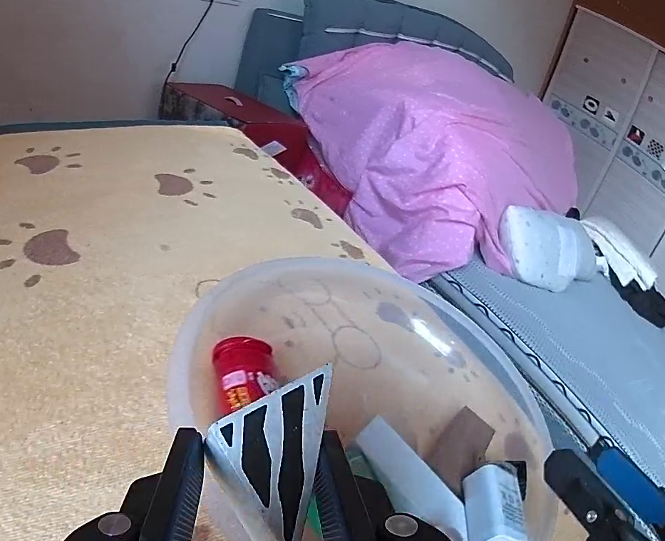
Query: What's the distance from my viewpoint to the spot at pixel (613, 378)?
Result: 108.9 cm
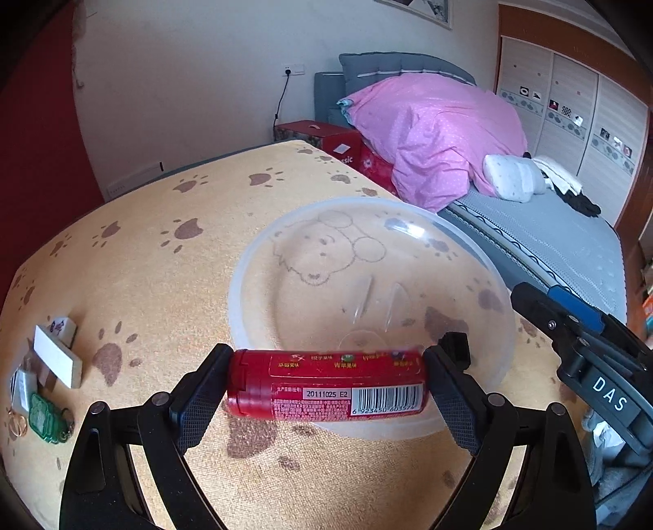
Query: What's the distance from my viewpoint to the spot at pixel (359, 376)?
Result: 9.3 cm
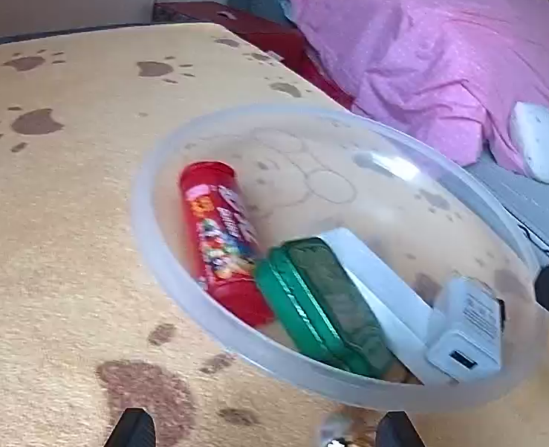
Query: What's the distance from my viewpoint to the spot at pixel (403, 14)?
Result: 115.7 cm
